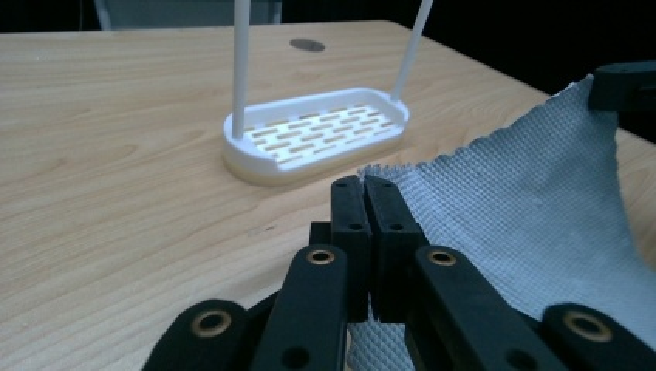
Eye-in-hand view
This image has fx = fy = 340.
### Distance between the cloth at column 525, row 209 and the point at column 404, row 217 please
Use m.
roughly 0.157m

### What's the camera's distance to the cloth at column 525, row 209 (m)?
roughly 0.204m

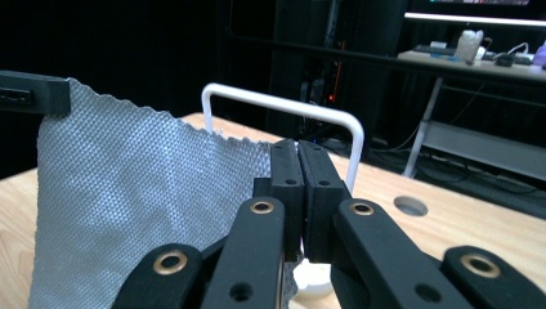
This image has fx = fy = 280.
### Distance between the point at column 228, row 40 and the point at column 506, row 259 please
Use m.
roughly 1.353m

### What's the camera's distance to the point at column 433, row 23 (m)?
roughly 1.400m

